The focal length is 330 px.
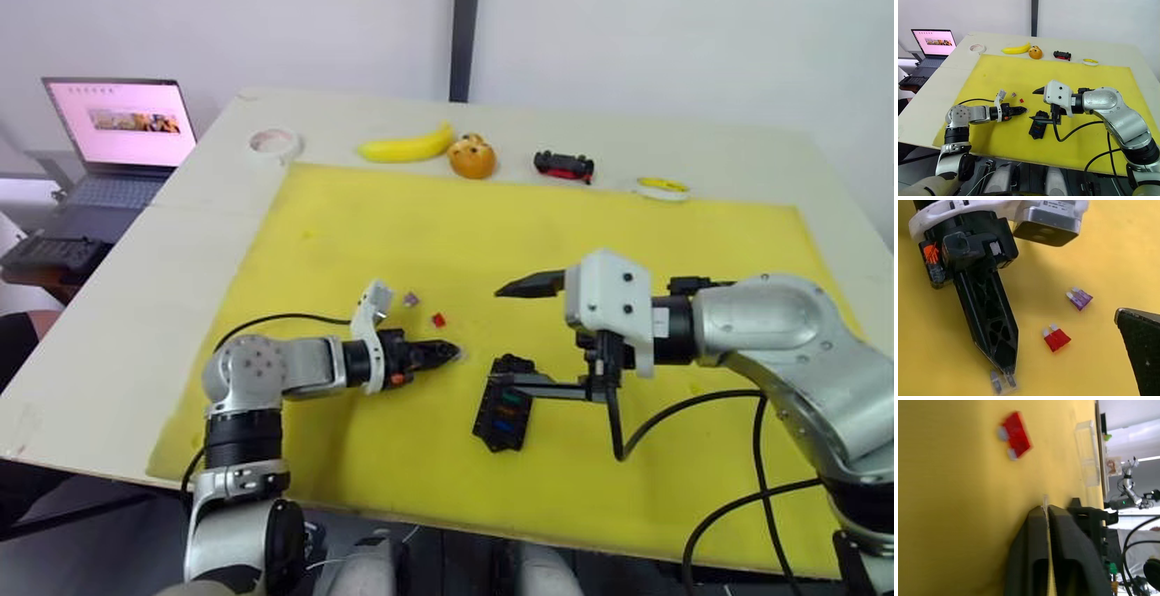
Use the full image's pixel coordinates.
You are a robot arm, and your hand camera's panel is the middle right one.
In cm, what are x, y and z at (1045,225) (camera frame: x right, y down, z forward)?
(1.0, -4.8, 22.3)

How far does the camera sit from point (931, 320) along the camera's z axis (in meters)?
0.225

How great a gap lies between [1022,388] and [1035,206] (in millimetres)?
122

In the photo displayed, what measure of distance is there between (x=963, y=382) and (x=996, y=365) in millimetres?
24

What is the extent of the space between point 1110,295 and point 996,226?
141 millimetres

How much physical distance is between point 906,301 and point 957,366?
0.058 metres

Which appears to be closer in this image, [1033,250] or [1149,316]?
[1149,316]

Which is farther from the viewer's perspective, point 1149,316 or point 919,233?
point 919,233

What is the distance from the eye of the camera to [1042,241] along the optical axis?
0.254m

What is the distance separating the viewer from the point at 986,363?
22.7 centimetres

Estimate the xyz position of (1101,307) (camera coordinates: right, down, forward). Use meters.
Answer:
(0.061, 0.008, 0.298)

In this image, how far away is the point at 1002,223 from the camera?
219mm

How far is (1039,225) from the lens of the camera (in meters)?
0.224

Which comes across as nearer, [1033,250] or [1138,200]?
[1033,250]

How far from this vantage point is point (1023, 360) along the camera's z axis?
23.9cm

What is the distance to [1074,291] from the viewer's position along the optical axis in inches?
11.53

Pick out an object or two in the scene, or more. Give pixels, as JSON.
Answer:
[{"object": "clear fuse", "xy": [1003, 383]}]

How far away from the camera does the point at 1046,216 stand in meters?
0.222
